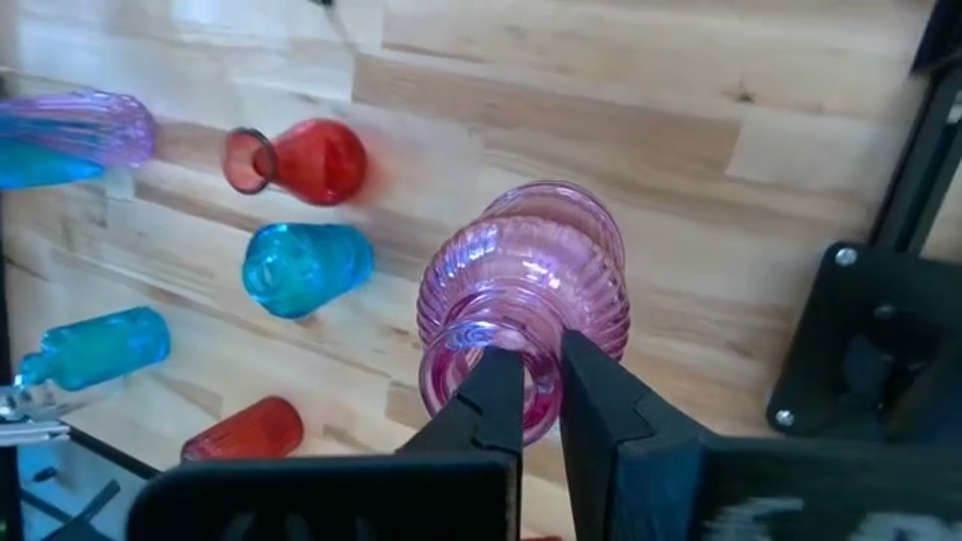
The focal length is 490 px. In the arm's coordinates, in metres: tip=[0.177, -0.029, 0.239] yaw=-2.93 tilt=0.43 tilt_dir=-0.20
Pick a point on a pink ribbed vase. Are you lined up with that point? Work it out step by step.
Pink ribbed vase: at (526, 293)
Where the gripper would land: (650, 235)
Error right in the picture ≈ -0.006 m
Error up in the picture ≈ 0.012 m (as if seen from straight overhead; perspective puts the point's pixel below the landing spot)
Picture right, in the arm's axes = (cos(yaw), sin(yaw)) = (cos(-2.93), sin(-2.93)) = (-0.978, -0.210)
Picture up, in the arm's axes = (-sin(yaw), cos(yaw)) = (0.210, -0.978)
Move = error right × picture right + error up × picture up = -0.006 × (-0.978, -0.210) + 0.012 × (0.210, -0.978) = (0.008, -0.010) m
New position = tip + move = (0.177, -0.029) + (0.008, -0.010) = (0.185, -0.039) m
Length of the move = √(0.008² + (-0.010)²) = 0.013 m
Lined up (within 0.02 m)? 0.013 < 0.02, so yes
